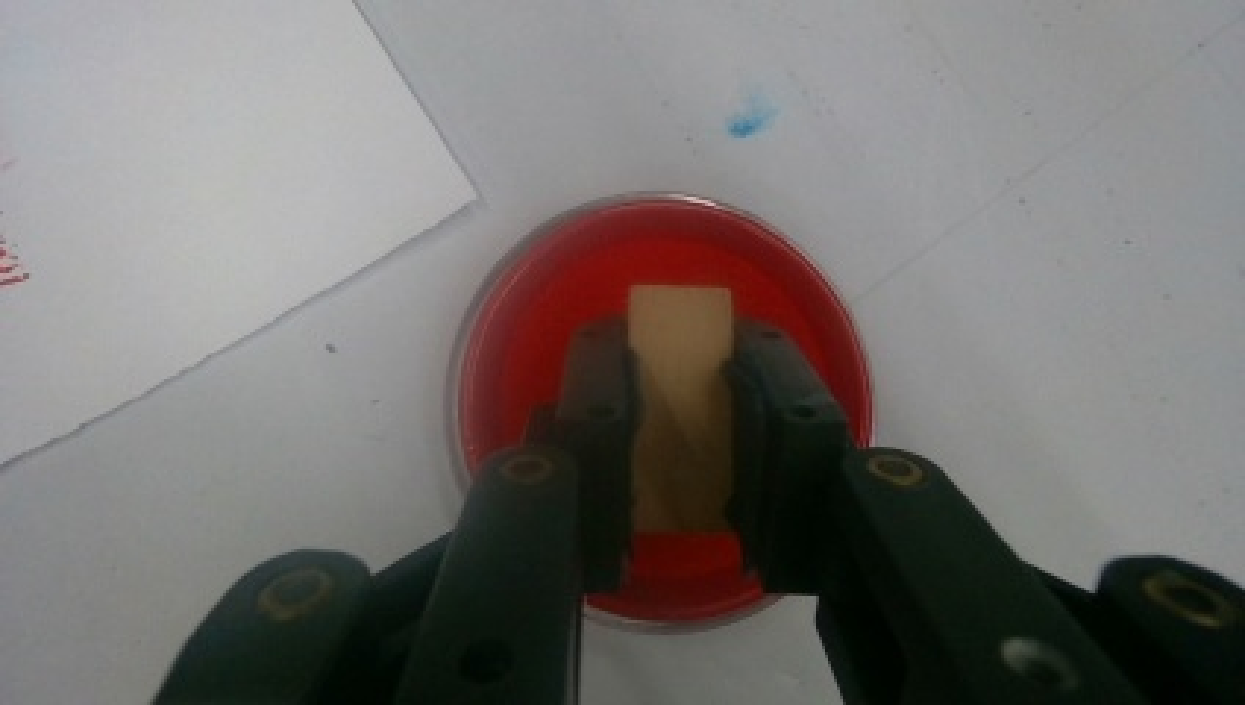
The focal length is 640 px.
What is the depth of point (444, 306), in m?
0.126
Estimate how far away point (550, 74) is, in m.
0.137
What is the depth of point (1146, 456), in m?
0.146
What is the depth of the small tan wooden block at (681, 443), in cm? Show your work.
Physical size ~ 3.5 cm
Opposite edges: (681, 289), (681, 530)
Size in the image = 530 - 289 = 241 px
Distance = focal length * physical size / size in the image = 640 * 3.5 / 241 = 9.3 cm
